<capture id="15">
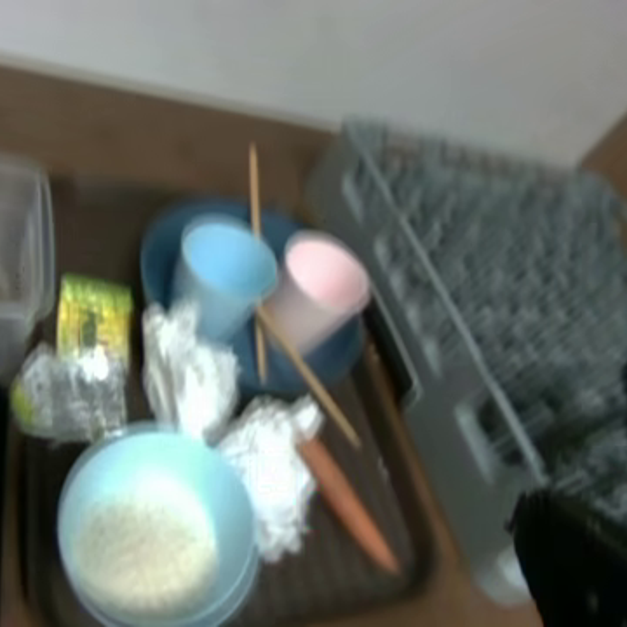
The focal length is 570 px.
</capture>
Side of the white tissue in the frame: left.
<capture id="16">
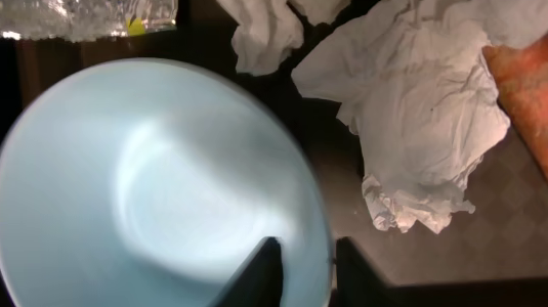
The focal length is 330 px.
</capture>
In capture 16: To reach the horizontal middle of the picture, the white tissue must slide left.
